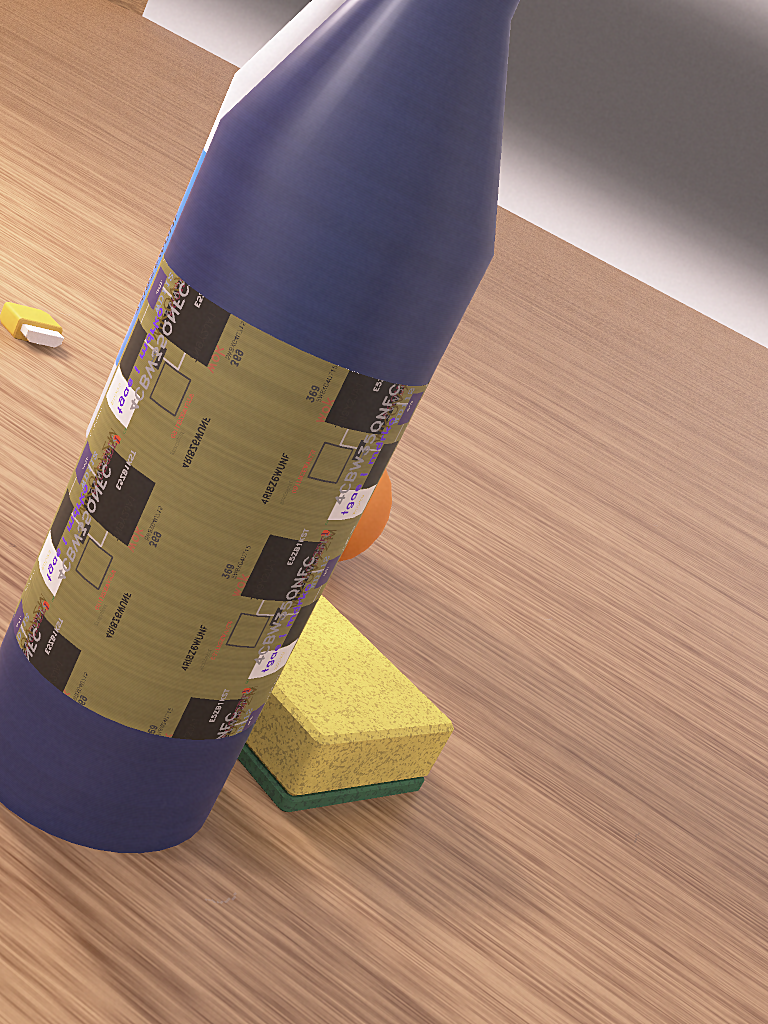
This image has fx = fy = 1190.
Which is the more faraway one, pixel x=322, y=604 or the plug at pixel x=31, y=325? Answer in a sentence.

I think the plug at pixel x=31, y=325.

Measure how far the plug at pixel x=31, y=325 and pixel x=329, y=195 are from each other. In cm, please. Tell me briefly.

Looks like 44.6 cm.

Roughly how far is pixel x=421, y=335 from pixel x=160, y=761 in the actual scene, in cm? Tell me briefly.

Looks like 13.2 cm.

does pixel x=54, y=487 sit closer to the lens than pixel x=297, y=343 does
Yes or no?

no

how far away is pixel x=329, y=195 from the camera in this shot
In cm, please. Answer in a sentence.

Its depth is about 26.4 cm.

